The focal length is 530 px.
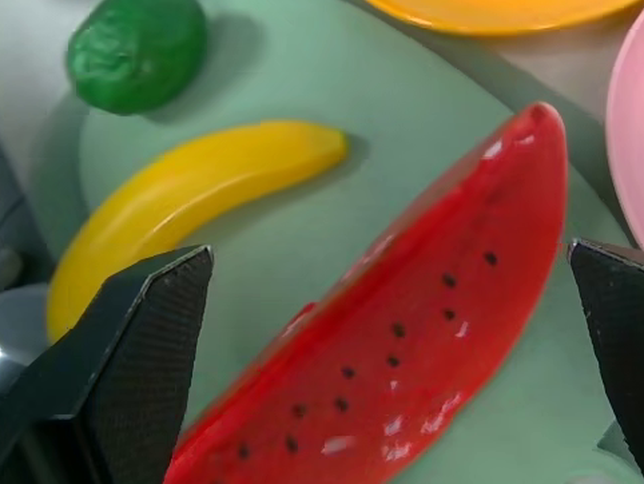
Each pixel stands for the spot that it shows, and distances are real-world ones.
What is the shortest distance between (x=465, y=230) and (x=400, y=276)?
2.3cm

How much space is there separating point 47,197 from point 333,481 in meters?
0.219

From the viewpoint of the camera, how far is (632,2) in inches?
7.78

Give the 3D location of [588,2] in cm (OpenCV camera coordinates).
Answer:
(10.8, -9.8, 20.5)

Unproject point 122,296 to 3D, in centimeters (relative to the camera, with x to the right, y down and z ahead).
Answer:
(-2.7, 0.7, 7.3)

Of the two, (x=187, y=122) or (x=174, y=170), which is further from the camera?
(x=187, y=122)

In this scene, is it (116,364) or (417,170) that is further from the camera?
(417,170)

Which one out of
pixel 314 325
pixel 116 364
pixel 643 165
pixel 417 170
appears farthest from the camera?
pixel 417 170

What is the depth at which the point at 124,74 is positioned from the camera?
23.6 centimetres

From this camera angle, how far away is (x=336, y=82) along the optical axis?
244 millimetres

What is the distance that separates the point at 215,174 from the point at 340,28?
0.099 metres

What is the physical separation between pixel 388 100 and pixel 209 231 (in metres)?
0.100

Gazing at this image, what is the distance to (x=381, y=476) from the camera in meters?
0.166

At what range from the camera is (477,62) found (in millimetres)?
227

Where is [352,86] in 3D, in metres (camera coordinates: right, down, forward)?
(0.014, -0.072, 0.241)

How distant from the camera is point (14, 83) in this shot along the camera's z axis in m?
0.328

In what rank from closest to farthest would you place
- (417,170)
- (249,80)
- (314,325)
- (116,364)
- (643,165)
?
(116,364) → (314,325) → (643,165) → (417,170) → (249,80)

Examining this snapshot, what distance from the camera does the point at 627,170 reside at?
0.565 feet

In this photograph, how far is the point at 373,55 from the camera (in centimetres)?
24.2

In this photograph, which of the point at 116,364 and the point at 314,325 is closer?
the point at 116,364

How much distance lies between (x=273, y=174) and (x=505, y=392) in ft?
0.400

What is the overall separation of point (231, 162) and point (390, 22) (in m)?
0.106

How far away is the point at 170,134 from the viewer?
0.265 meters
